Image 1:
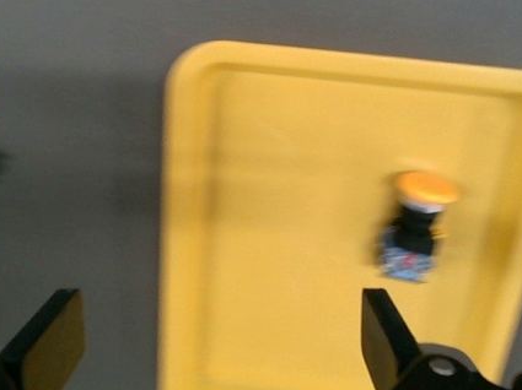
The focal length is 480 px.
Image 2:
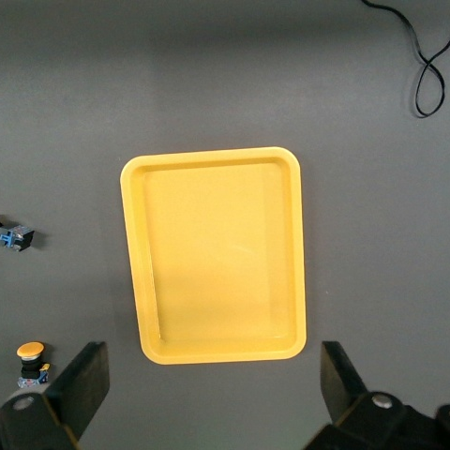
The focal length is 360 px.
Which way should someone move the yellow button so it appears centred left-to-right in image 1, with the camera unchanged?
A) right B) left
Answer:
B) left
